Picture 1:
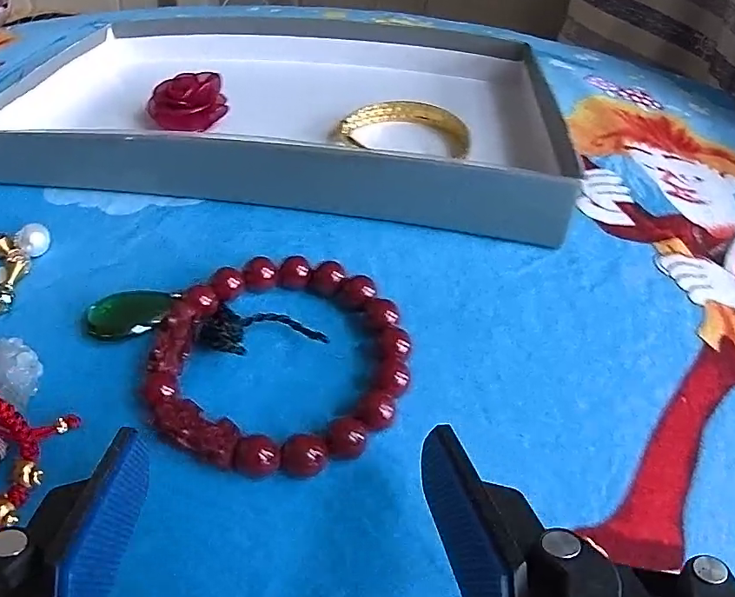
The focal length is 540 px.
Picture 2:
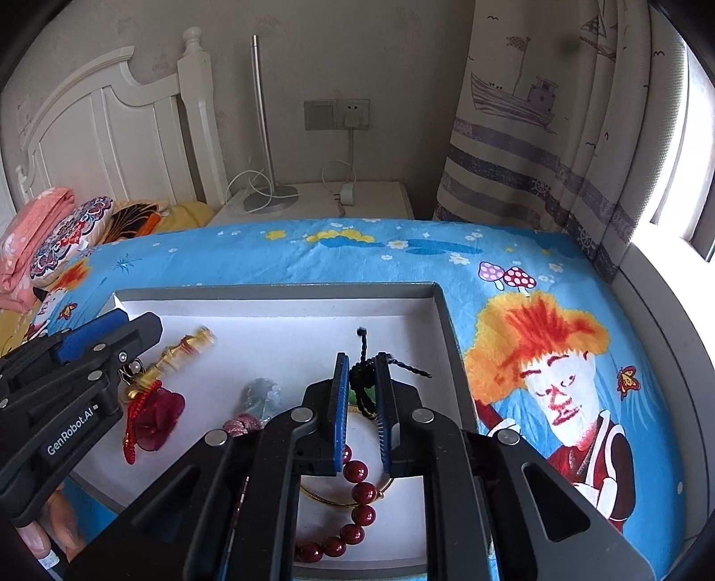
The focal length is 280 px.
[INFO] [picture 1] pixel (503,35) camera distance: 41.6 cm.
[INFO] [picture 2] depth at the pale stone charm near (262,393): 14.4 cm.
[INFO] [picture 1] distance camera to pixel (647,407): 15.9 cm.
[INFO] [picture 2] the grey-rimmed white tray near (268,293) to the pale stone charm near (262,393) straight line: 7.6 cm.
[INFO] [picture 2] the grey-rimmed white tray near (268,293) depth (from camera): 19.2 cm.
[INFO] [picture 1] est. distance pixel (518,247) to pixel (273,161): 10.2 cm.
